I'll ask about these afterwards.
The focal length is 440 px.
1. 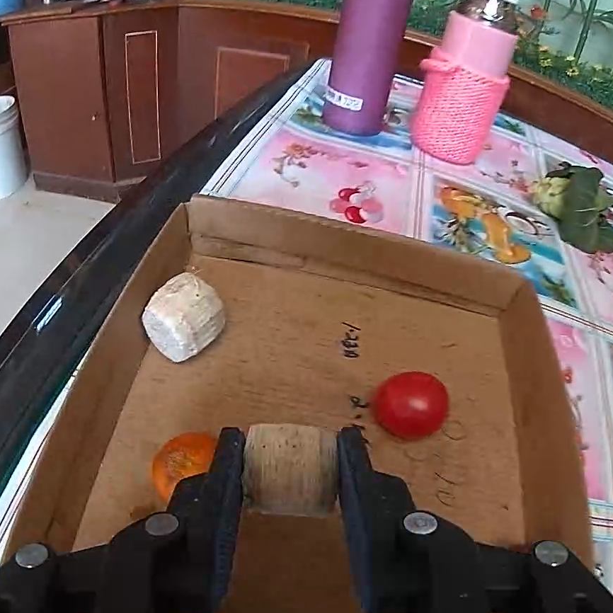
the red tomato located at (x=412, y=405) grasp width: 35 mm
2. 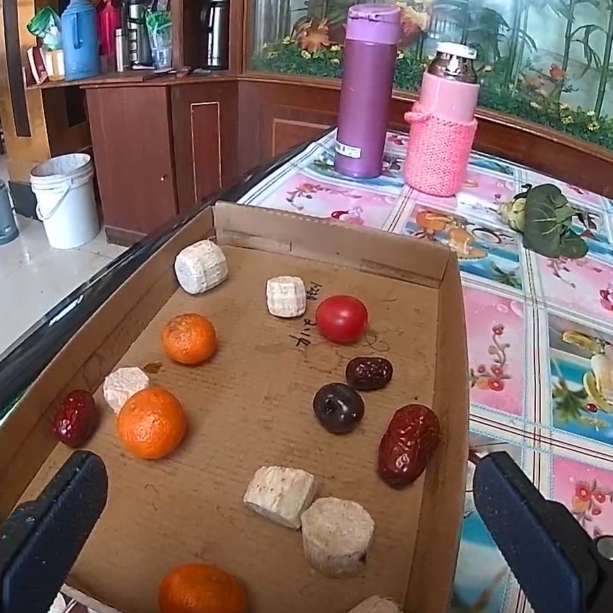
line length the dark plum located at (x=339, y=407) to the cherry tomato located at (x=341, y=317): 69 mm
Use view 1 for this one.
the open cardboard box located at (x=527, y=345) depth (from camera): 217 mm
